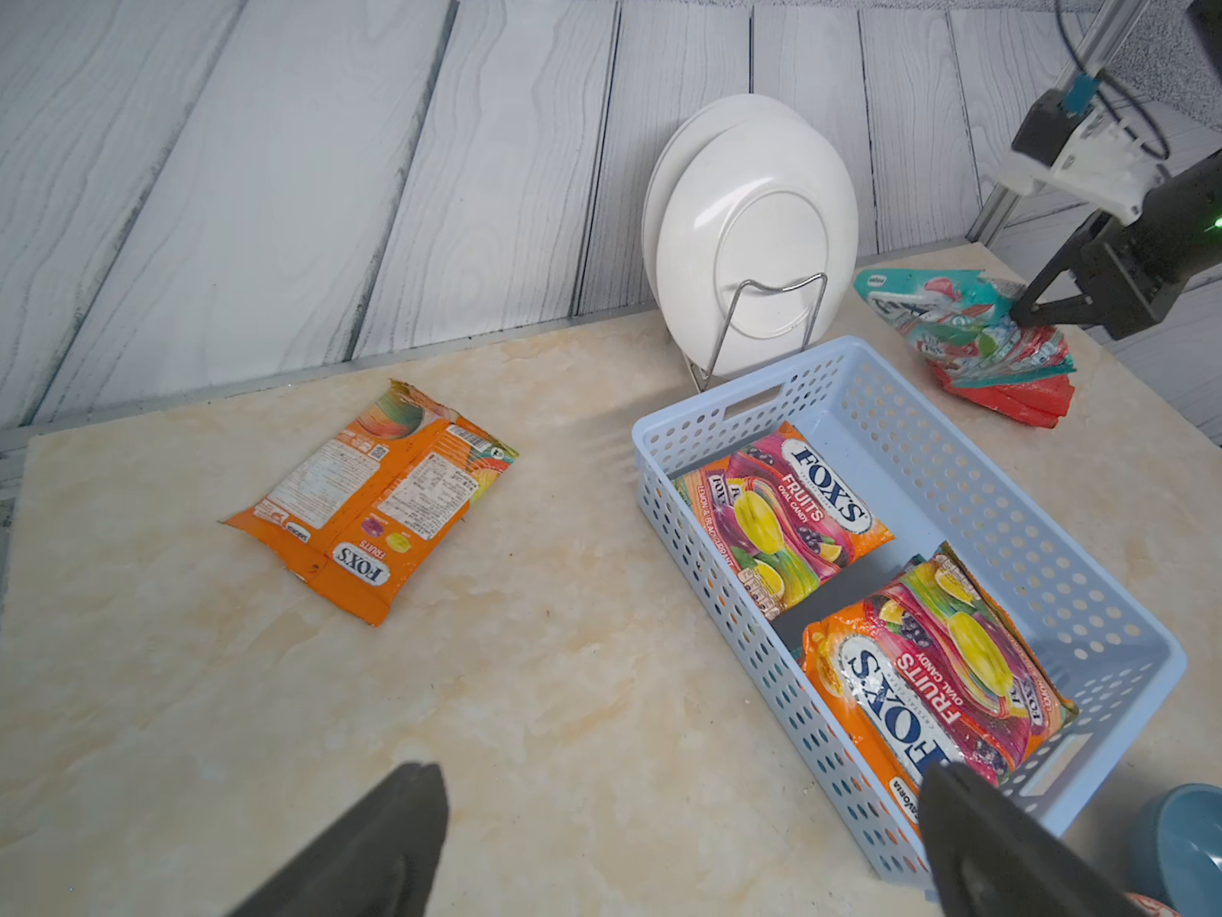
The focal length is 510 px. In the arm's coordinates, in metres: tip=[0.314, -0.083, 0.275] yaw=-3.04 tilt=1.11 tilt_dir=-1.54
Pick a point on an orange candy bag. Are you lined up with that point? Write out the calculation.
Orange candy bag: at (376, 501)
Going straight down, the gripper lands at: (605, 853)
Gap right in the image ~ -0.184 m
Gap up in the image ~ 0.203 m
Image right, in the arm's axes = (cos(yaw), sin(yaw)) = (cos(-3.04), sin(-3.04)) = (-0.995, -0.101)
Image up, in the arm's axes = (-sin(yaw), cos(yaw)) = (0.101, -0.995)
Move = gap right * image right + gap up * image up = -0.184 * (-0.995, -0.101) + 0.203 * (0.101, -0.995) = (0.204, -0.183) m
Goal = tip + move = (0.314, -0.083) + (0.204, -0.183) = (0.518, -0.266) m
Length of the move = sqrt(0.204**2 + (-0.183)**2) = 0.274 m
Lined up (within 0.02 m)? 0.274 >= 0.02, so no
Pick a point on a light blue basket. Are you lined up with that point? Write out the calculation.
Light blue basket: at (907, 468)
Going straight down, the gripper lands at: (605, 853)
Gap right in the image ~ 0.261 m
Gap up in the image ~ 0.276 m
Image right, in the arm's axes = (cos(yaw), sin(yaw)) = (cos(-3.04), sin(-3.04)) = (-0.995, -0.101)
Image up, in the arm's axes = (-sin(yaw), cos(yaw)) = (0.101, -0.995)
Move = gap right * image right + gap up * image up = 0.261 * (-0.995, -0.101) + 0.276 * (0.101, -0.995) = (-0.232, -0.301) m
Goal = tip + move = (0.314, -0.083) + (-0.232, -0.301) = (0.082, -0.384) m
Length of the move = sqrt((-0.232)**2 + (-0.301)**2) = 0.380 m
Lined up (within 0.02 m)? 0.380 >= 0.02, so no
